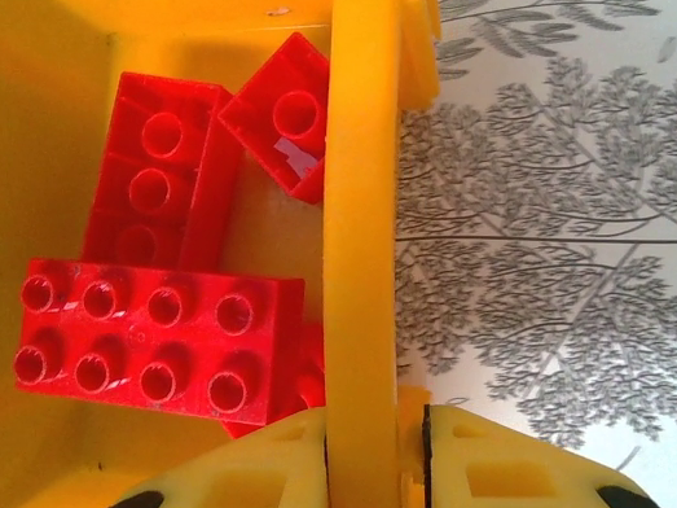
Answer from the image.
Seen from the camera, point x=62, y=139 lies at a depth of 16 cm.
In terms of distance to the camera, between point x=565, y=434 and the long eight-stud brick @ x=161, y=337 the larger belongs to point x=565, y=434.
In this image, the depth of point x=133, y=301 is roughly 12 cm.
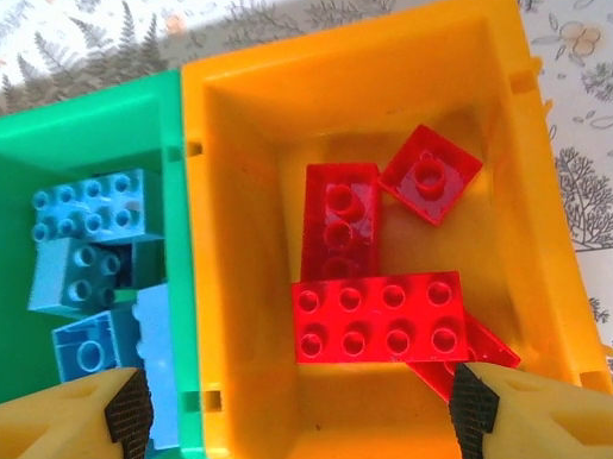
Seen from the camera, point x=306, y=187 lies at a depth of 21 cm.
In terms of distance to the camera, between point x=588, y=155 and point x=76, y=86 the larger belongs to point x=76, y=86.
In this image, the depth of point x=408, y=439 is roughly 20 cm.
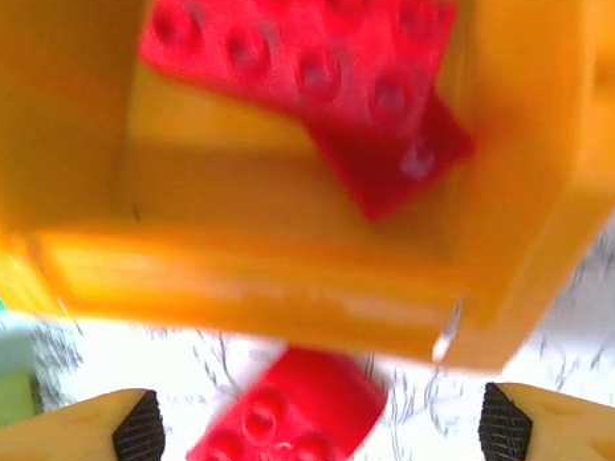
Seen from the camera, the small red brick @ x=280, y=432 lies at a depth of 14 cm.
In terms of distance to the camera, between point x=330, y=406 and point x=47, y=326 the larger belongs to point x=47, y=326.
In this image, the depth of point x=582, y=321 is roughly 15 cm.
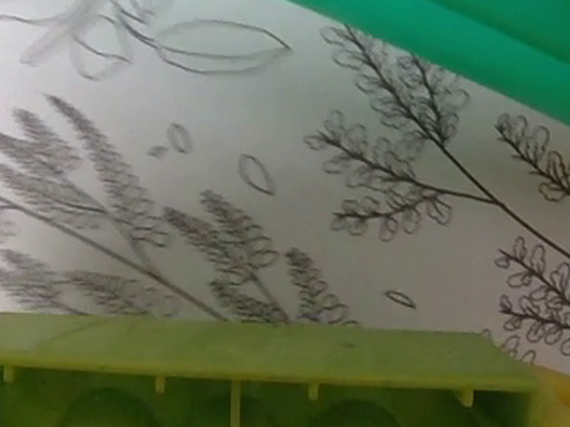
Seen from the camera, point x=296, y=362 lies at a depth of 8 cm.
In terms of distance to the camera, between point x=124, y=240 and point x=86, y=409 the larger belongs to point x=124, y=240.
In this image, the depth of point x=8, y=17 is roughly 11 cm.
